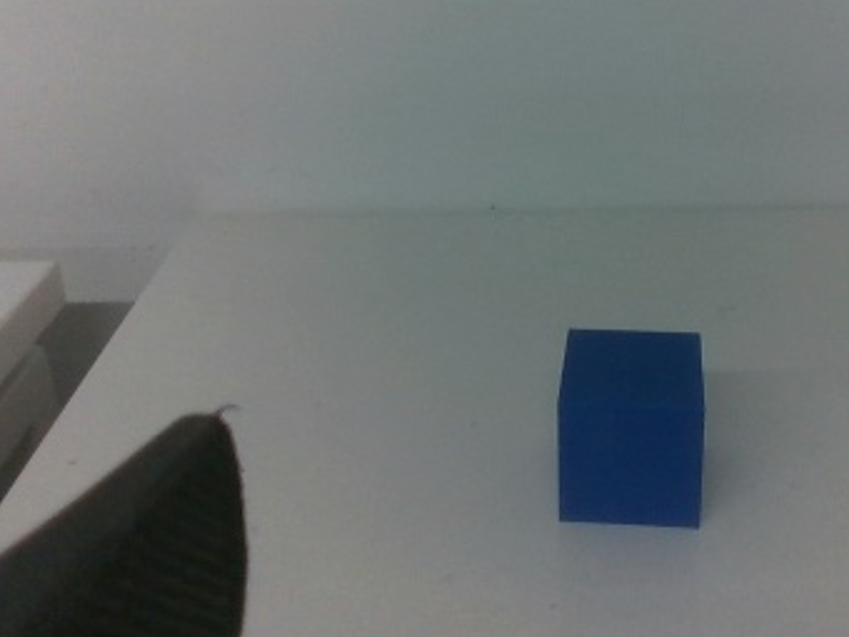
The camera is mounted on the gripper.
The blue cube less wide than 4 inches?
yes
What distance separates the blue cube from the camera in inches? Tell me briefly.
Maybe 15.7 inches.
